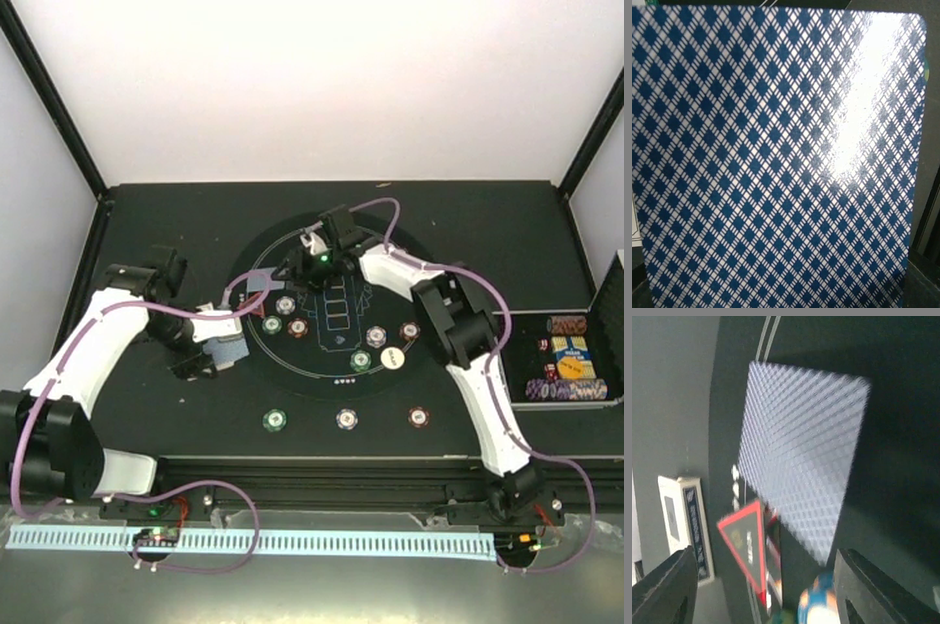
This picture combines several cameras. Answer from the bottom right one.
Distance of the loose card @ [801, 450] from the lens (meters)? approx. 0.129 meters
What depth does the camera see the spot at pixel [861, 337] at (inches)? approx. 3.9 inches
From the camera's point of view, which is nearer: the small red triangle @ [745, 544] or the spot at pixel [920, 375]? the spot at pixel [920, 375]
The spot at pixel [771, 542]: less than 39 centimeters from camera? yep
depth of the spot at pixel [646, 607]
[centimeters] approx. 5.7 centimeters
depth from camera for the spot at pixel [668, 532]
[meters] approx. 0.276 meters
